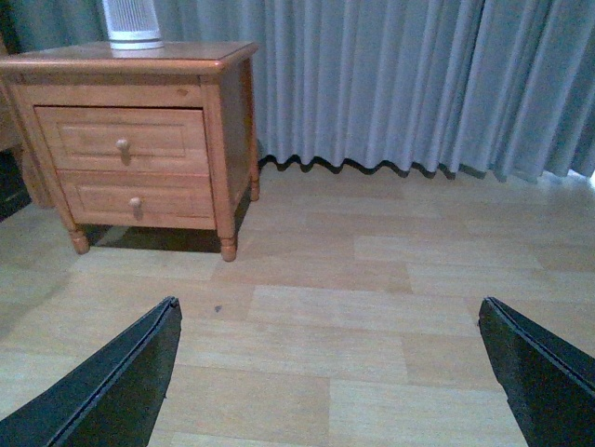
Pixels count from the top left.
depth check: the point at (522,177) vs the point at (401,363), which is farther point at (522,177)
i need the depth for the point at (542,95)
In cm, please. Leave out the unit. 113.5
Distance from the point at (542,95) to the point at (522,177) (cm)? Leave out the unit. 34.8
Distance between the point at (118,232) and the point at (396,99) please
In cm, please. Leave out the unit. 96.2
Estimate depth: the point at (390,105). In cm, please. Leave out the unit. 120.3
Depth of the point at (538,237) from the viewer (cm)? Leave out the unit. 110.3
